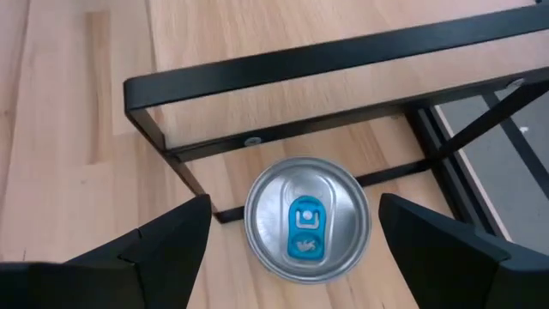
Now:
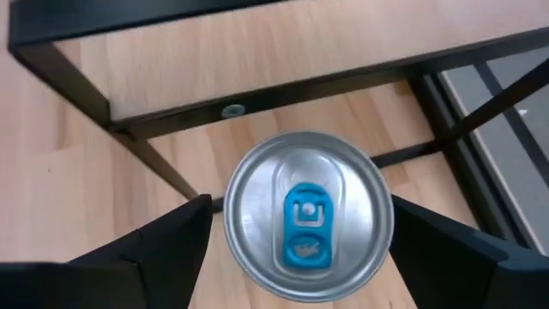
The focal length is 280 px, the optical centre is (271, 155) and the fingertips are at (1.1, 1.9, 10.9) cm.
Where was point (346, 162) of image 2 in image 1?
[337, 180]
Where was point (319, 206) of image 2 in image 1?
[316, 213]
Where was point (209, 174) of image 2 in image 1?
[223, 189]
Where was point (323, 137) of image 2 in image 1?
[320, 161]
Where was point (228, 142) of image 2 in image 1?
[241, 163]
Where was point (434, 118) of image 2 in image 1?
[424, 140]
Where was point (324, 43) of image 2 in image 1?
[322, 91]
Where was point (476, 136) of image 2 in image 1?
[461, 156]
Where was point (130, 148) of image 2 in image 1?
[174, 167]
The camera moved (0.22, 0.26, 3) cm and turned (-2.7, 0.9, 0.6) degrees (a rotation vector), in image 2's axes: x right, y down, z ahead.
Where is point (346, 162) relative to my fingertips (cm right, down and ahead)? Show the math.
In image 1: (337, 180)
Lens distortion: small
With the camera's turn undone = (337, 180) rotated by (2.7, -0.9, -0.6) degrees = (332, 166)
Disparity in x = 332 - 346 = -14 px
Pixels from centre = 332 - 271 = 61 px
Depth = (focal length * move right - pixels from centre * move ahead) / disparity = (280 * 0.22 - 61 * 3) / (-14) = (61.6 - 183) / (-14) = -121.4 / (-14) = 8.7 cm
Right of the camera = (x - centre x) * depth / focal length = (346 - 271) * 8.7 / 280 = 2.3 cm
Down from the camera = (y - centre y) * depth / focal length = (162 - 155) * 8.7 / 280 = 0.2 cm
From the fingertips = (right, down, depth) - fingertips = (2.3, 0.2, 8.7) - (1.1, 1.9, 10.9) = (1.2, -1.7, -2.2) cm
If I closed now, would that point be between the fingertips? no
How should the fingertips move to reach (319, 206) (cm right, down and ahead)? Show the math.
In image 1: (316, 213)
Lens distortion: small
With the camera's turn undone = (316, 213) rotated by (2.7, -0.9, -0.6) degrees = (312, 199)
Disparity in x = 312 - 319 = -7 px, too small to triangulate
Depth ≈ 8.5 cm
Right of the camera = (x - centre x) * depth / focal length = (319 - 271) * 8.5 / 280 = 1.5 cm
Down from the camera = (y - centre y) * depth / focal length = (206 - 155) * 8.5 / 280 = 1.5 cm
From the fingertips = (right, down, depth) - fingertips = (1.5, 1.5, 8.5) - (1.1, 1.9, 10.9) = (0.4, -0.4, -2.4) cm
If I closed now, would that point be between the fingertips? maybe
